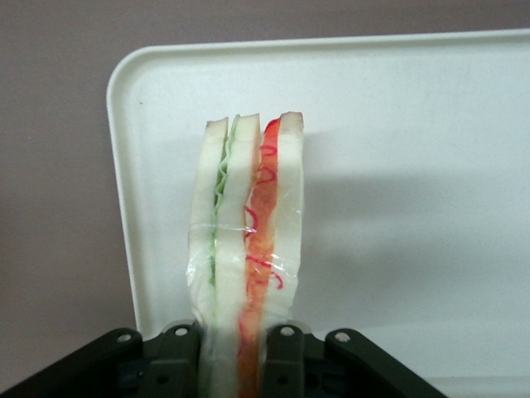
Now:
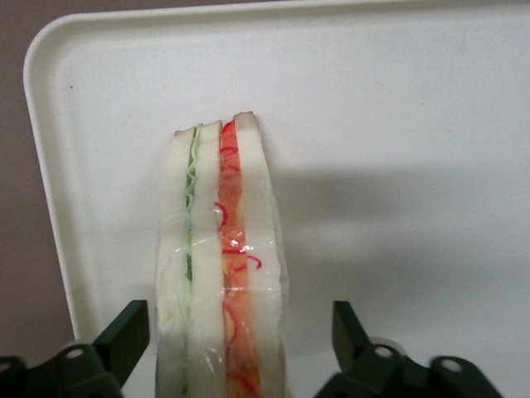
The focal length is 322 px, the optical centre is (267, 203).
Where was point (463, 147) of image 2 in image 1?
[466, 159]
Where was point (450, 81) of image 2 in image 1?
[456, 104]
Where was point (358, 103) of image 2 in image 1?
[378, 120]
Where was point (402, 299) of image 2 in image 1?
[411, 287]
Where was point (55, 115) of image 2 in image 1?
[127, 126]
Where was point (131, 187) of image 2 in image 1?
[186, 187]
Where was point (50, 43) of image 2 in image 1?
[129, 68]
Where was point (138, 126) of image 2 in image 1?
[194, 136]
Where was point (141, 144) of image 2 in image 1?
[196, 151]
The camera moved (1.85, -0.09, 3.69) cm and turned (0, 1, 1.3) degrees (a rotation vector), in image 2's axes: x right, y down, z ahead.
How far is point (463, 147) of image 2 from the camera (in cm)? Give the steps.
Match in image 1: (466, 159)
Lens distortion: small
Corrected for the turn = (466, 159) rotated by (0, -1, -1.3) degrees = (457, 155)
Shift in y = 155 - 147 = 8 px, too small to triangulate
Depth by eye: about 18.5 cm
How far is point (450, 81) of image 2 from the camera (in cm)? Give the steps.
Match in image 1: (456, 104)
Lens distortion: small
Corrected for the turn = (456, 104) rotated by (0, -1, -1.3) degrees = (446, 101)
Shift in y = 101 - 81 = 20 px
Pixels from centre = 101 - 203 = -102 px
Depth = (focal length * move down - pixels from centre * move ahead) / shift = (322 * (-0.09) - (-102) * 3.69) / 20 = (-28.98 - (-376.38)) / 20 = 347.4 / 20 = 17.4 cm
